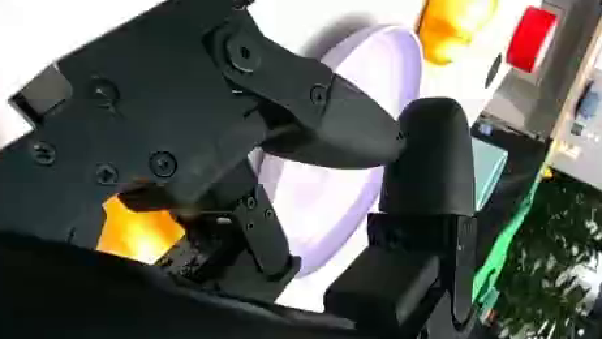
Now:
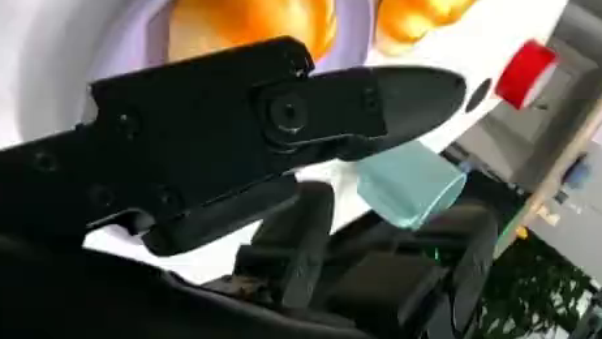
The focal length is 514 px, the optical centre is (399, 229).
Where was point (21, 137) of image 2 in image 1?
hidden
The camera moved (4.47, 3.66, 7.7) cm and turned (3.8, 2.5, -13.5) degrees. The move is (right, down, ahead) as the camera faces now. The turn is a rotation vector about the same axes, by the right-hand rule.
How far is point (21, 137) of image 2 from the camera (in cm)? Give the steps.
In image 1: hidden, so can't triangulate
Depth ≈ 21.3 cm
